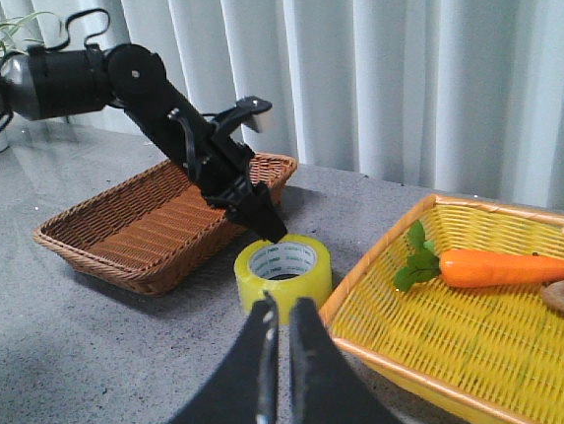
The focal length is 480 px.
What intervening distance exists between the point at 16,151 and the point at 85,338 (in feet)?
2.75

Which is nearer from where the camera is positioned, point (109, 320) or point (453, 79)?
point (109, 320)

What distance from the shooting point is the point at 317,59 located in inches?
31.66

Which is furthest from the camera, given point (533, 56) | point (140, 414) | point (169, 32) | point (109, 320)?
point (169, 32)

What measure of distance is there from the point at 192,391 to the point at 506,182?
559mm

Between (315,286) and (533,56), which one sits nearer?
(315,286)

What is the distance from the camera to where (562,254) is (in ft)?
1.69

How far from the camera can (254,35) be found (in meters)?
0.86

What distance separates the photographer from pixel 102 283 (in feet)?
2.09

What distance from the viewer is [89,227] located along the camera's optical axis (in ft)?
2.33

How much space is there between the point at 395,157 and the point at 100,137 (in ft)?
2.51

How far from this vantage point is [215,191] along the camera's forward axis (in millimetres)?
503

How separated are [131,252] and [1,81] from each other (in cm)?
33.1

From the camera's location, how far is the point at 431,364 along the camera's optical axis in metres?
0.44

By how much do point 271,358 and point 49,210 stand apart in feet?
2.89

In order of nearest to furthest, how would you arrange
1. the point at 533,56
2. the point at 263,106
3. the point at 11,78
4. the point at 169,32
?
the point at 11,78
the point at 263,106
the point at 533,56
the point at 169,32

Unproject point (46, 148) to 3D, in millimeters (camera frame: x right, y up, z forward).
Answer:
(-580, 157, 1188)

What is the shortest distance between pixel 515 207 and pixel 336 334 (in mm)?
278

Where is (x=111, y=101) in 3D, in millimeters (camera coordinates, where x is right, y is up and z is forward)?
(-154, 100, 434)

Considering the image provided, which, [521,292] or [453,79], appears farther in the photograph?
[453,79]

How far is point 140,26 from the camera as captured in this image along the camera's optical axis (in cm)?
99.4

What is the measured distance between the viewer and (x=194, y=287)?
0.60 metres

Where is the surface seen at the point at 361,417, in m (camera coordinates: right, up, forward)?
(0.011, -0.028, 0.068)
